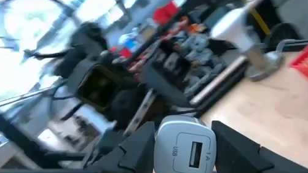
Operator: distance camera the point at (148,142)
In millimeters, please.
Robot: 79 mm.
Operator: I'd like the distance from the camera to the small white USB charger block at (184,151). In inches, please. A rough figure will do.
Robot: 4 in.
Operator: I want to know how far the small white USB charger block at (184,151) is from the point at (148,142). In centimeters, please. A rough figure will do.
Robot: 2 cm.
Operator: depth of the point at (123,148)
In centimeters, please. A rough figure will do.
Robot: 7 cm.
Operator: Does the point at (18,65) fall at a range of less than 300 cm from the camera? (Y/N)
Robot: N.
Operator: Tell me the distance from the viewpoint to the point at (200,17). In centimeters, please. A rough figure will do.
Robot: 209 cm.
